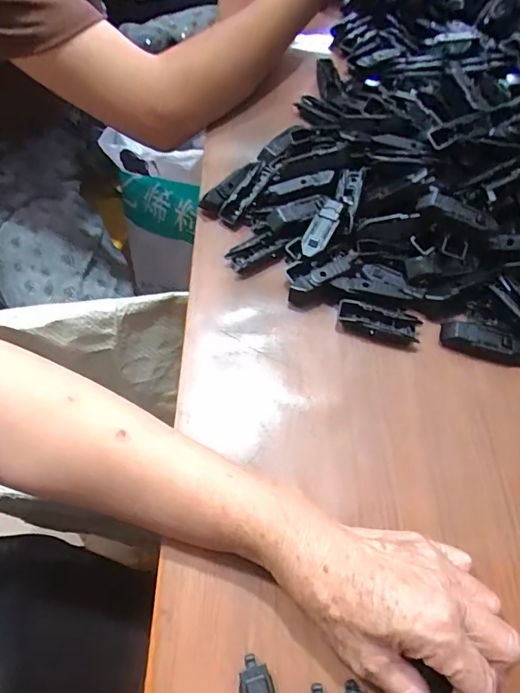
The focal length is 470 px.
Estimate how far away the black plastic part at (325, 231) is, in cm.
39.3
